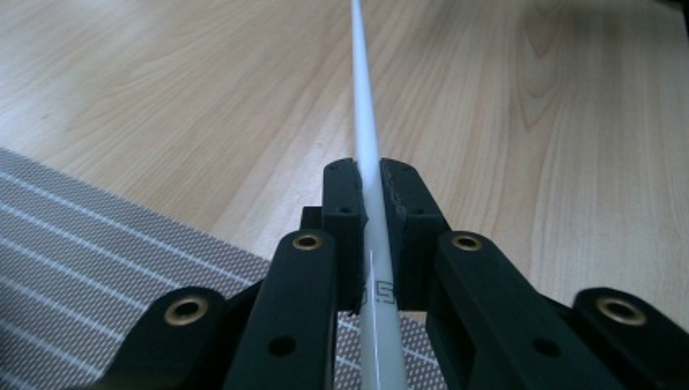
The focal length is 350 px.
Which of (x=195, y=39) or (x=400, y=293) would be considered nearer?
(x=400, y=293)

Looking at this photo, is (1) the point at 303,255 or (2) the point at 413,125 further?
(2) the point at 413,125

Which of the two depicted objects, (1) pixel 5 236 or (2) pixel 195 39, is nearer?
(1) pixel 5 236

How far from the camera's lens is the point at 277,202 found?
171 millimetres

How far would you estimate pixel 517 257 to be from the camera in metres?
0.161

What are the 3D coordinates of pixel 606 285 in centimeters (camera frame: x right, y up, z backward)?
(11.7, -4.0, -15.5)

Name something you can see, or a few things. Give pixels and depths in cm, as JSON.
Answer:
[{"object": "rod", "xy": [368, 153], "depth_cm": 12.8}]

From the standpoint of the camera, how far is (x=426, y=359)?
135 mm

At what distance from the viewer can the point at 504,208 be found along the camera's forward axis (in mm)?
174

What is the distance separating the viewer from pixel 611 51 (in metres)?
0.250

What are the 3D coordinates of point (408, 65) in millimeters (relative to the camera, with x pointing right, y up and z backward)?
(42, 85, -230)

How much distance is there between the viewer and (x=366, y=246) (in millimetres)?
92

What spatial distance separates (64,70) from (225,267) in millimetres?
173

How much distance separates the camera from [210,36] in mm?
238

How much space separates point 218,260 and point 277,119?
0.087m

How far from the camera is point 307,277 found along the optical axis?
0.066 m

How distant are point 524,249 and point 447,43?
0.514ft

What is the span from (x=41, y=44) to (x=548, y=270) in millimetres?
323
